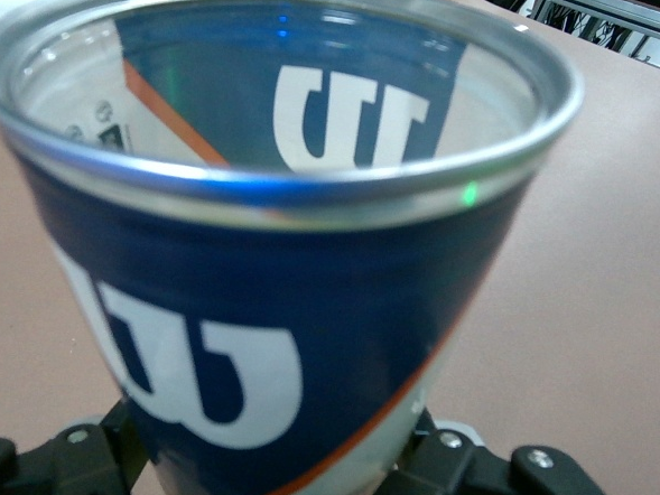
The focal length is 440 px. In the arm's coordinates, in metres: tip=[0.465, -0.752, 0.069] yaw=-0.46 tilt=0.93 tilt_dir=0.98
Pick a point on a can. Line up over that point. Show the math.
Can: at (280, 300)
Spot straight below the gripper: (261, 471)
Gap right in the image ≈ -0.011 m (as if seen from straight overhead; perspective puts the point's pixel right of the landing spot)
Gap up in the image ≈ -0.037 m (as if seen from straight overhead; perspective puts the point's pixel above the landing spot)
Image right, in the arm's axes = (cos(yaw), sin(yaw)) = (cos(-0.46), sin(-0.46)) = (0.896, -0.444)
Image up, in the arm's axes = (-sin(yaw), cos(yaw)) = (0.444, 0.896)
Move = gap right * image right + gap up * image up = -0.011 * (0.896, -0.444) + (-0.037) * (0.444, 0.896) = (-0.026, -0.028) m
Goal = tip + move = (0.465, -0.752) + (-0.026, -0.028) = (0.439, -0.780) m
Distance to move = sqrt((-0.026)^2 + (-0.028)^2) = 0.038 m
Lined up to begin with (within 0.02 m)? 0.038 >= 0.02, so no
